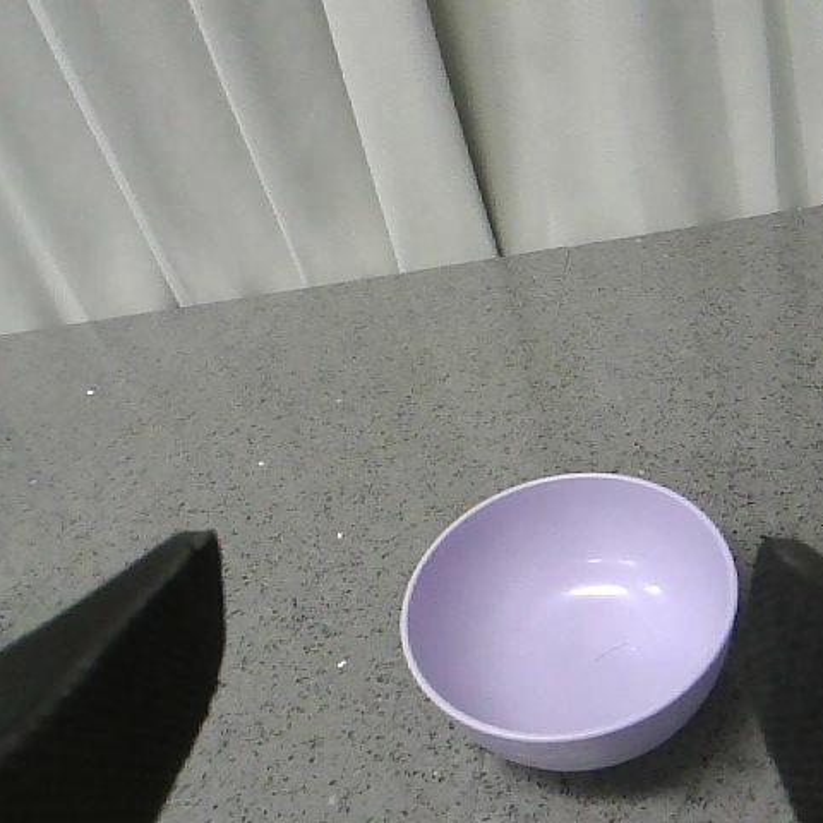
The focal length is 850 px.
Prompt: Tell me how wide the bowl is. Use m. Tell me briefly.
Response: Probably around 0.129 m.

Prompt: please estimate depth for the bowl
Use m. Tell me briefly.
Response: Around 0.379 m.

